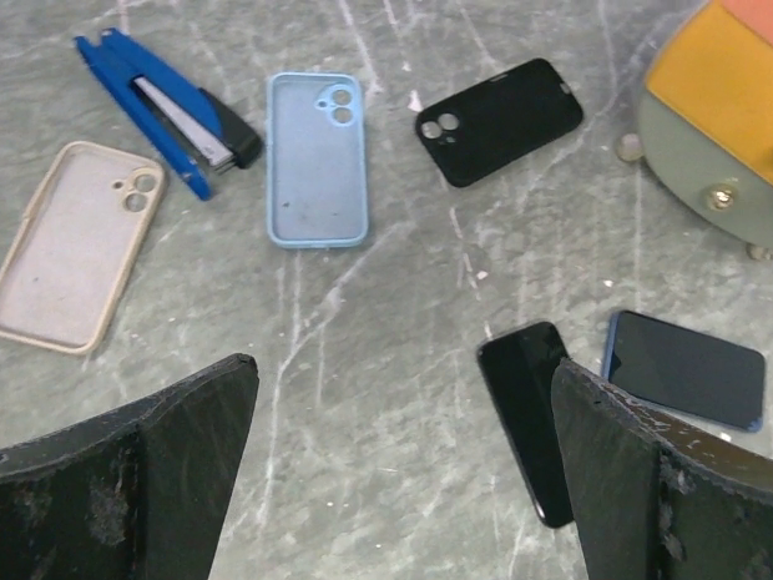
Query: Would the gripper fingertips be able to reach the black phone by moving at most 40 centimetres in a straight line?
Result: Yes.
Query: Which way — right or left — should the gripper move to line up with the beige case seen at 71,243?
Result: Left.
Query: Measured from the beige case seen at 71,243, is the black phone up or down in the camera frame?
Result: Down.
